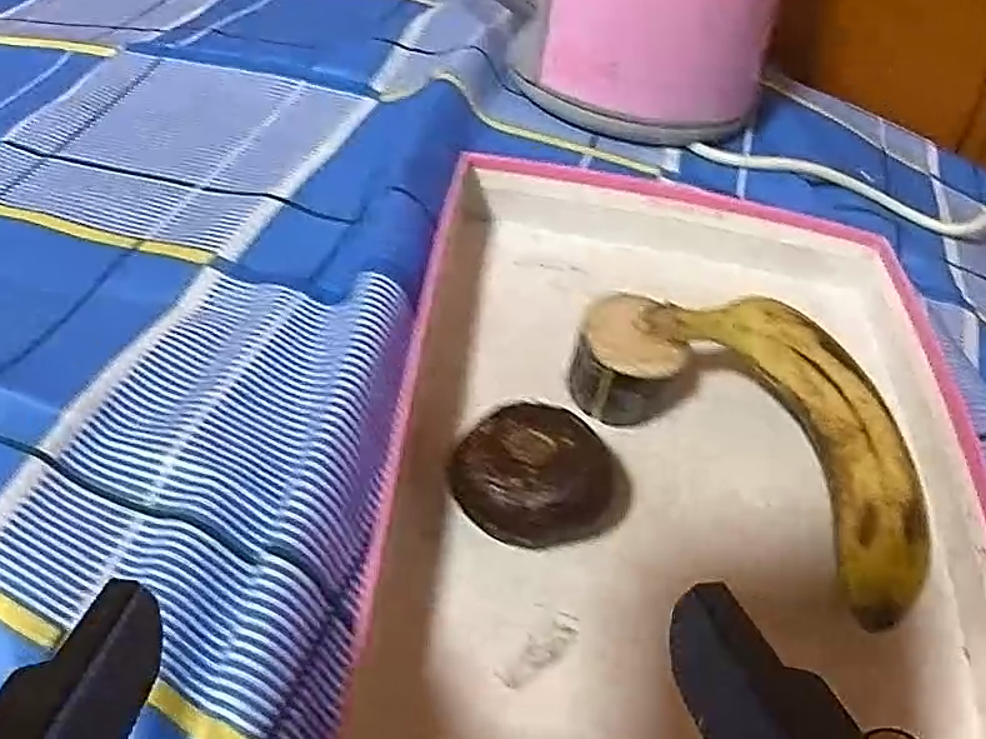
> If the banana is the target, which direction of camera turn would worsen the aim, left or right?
left
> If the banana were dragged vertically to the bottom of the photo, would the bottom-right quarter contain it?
yes
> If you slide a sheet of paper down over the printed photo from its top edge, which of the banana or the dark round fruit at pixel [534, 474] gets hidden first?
the banana
